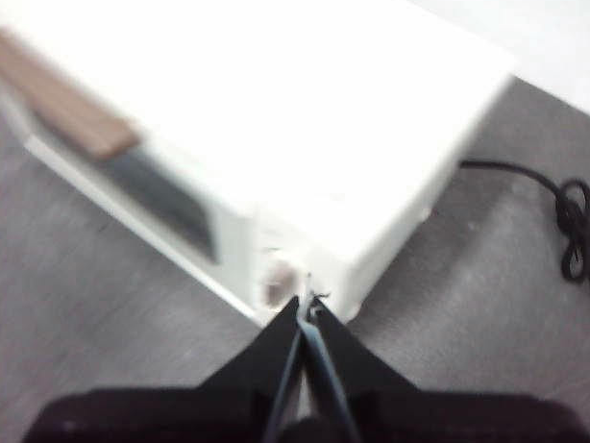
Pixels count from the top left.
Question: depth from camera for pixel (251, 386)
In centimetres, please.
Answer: Approx. 7.9 centimetres

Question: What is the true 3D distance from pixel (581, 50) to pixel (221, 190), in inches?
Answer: Approx. 20.7 inches

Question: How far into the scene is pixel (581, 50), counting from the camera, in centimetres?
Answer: Approx. 52.5 centimetres

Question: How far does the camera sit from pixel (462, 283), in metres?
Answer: Approx. 0.420 metres

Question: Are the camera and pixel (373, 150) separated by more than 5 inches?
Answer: Yes

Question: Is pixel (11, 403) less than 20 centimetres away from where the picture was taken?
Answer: No

